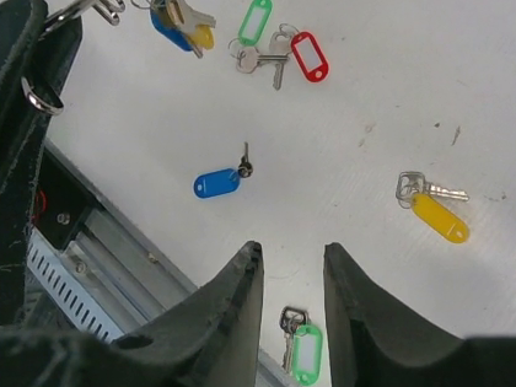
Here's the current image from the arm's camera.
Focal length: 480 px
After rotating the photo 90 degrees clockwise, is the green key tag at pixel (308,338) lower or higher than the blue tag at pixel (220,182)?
lower

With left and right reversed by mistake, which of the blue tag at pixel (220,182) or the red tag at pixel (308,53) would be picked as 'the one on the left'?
the red tag

